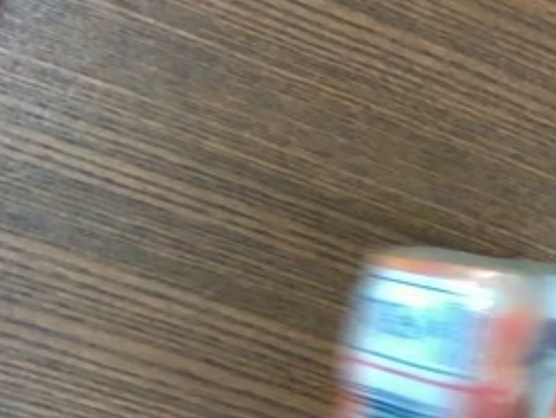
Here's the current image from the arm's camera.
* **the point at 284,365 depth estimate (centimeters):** 14.2
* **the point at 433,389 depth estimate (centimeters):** 12.2
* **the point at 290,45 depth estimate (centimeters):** 14.2
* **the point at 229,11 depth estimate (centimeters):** 14.2
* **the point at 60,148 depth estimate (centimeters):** 14.4
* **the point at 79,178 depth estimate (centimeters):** 14.4
